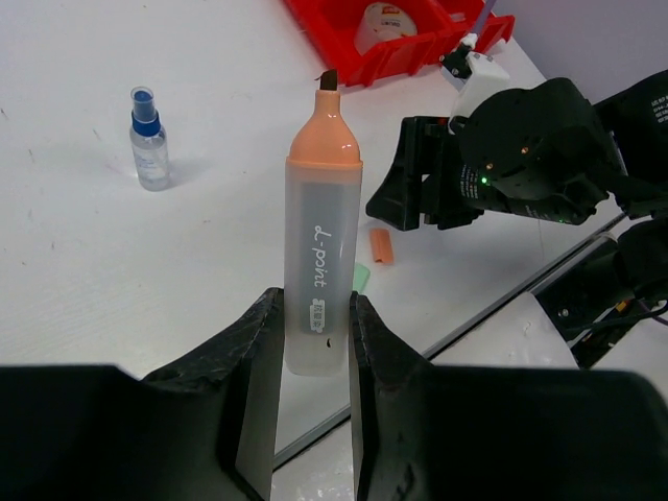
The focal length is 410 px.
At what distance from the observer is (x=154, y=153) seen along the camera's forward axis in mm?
377

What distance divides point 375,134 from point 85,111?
348mm

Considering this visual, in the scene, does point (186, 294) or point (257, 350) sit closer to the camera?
point (257, 350)

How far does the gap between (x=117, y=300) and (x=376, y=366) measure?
37.1 centimetres

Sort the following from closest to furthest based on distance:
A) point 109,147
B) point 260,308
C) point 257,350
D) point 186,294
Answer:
point 257,350, point 260,308, point 186,294, point 109,147

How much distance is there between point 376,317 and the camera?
11.5 centimetres

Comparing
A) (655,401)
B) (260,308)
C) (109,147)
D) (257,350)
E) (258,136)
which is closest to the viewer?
(655,401)

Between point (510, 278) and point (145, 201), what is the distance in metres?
0.45

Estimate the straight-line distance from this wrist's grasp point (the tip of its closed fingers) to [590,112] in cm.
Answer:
21.6

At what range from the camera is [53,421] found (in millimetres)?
32

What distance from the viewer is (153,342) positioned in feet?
1.24

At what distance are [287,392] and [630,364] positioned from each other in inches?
18.63

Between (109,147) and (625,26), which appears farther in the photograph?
(625,26)

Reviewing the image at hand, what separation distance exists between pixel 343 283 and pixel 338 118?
0.168 ft

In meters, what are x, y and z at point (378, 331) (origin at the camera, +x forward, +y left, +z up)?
(0.103, -0.011, -0.019)

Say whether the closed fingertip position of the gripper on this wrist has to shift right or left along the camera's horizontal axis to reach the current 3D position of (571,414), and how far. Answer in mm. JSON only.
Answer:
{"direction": "right", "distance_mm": 25}

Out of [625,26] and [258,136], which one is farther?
[625,26]

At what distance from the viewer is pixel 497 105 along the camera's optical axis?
25.3 centimetres

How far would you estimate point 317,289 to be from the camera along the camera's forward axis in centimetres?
13.3

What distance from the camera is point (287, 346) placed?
141 mm

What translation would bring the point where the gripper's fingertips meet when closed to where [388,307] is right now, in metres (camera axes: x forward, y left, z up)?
(0.317, -0.068, -0.044)

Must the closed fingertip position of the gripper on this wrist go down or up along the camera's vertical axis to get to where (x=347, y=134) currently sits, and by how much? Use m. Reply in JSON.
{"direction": "up", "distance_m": 0.051}

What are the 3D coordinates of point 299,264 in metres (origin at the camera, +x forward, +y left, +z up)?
(0.130, 0.011, -0.003)

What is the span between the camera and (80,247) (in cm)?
39.0

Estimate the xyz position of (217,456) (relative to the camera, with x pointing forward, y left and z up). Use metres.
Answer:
(0.064, 0.018, -0.032)

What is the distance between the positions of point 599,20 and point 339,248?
0.80m

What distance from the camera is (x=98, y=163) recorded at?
1.399ft
